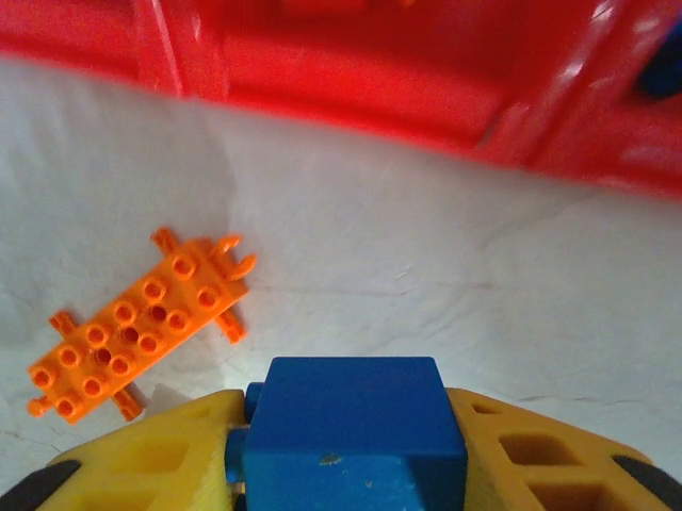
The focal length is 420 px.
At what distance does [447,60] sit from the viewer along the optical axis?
135 mm

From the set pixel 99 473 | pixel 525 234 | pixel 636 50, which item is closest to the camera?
pixel 99 473

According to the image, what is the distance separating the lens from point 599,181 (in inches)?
5.54

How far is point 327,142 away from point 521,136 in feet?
0.257

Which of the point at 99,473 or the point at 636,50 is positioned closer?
the point at 99,473

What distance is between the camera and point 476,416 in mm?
75

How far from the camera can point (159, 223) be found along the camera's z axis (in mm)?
187

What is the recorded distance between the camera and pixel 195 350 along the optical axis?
0.193 m

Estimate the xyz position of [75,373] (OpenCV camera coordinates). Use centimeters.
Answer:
(-11.2, 5.0, 17.8)

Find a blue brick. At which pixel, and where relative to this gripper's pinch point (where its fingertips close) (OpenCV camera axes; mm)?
(353, 423), offset (2, -6, -20)

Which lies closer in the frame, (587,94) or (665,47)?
(587,94)

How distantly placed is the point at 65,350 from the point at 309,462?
0.154 meters

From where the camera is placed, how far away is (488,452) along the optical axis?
65 mm

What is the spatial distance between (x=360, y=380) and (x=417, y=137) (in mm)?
91

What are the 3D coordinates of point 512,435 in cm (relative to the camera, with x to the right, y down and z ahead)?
(2.9, 3.0, 7.0)

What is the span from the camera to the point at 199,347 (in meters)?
0.192

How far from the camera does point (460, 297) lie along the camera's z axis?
181 mm

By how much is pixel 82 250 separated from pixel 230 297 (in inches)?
3.16
